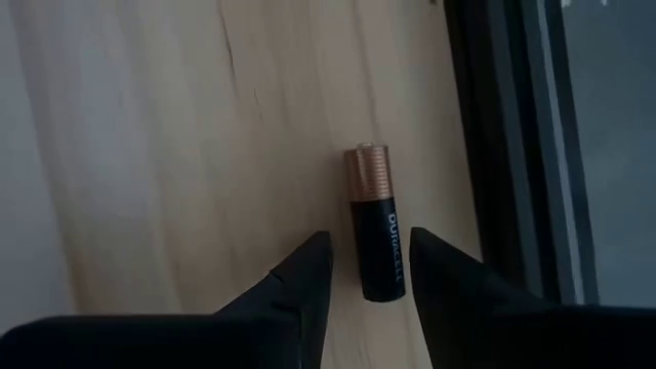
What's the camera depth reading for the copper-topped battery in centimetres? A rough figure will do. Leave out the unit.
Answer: 10
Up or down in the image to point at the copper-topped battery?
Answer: up
